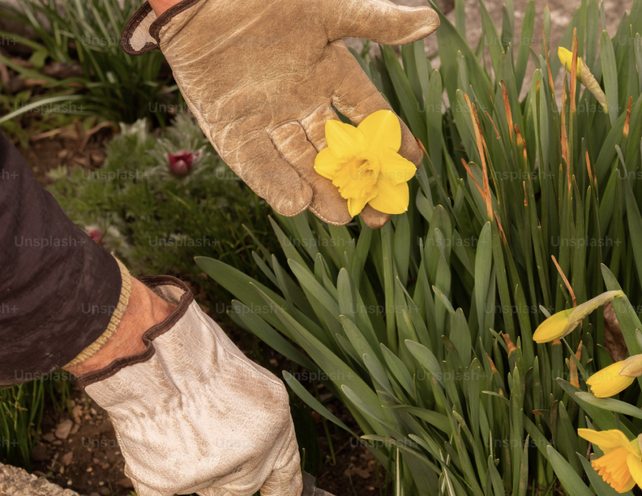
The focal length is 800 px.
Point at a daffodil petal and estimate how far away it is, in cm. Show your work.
Position in the image: (605, 439)
Endpoints: (577, 433), (630, 443)
Span in the image = √((630 - 577)² + (443 - 433)²) = 54 px
True span ≈ 3.5 cm
Distance = focal length × true span / span in the image = 800 × 3.5 / 54 = 51.9 cm
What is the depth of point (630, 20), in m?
0.782
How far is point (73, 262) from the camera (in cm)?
52.3
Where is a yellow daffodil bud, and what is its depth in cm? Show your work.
Position in the image: (570, 318)
Endpoints: (533, 339), (620, 290)
Span in the image = √((620 - 533)² + (339 - 290)²) = 100 px
True span ≈ 6.9 cm
Distance = focal length × true span / span in the image = 800 × 6.9 / 100 = 55.2 cm
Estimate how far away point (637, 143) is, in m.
0.675
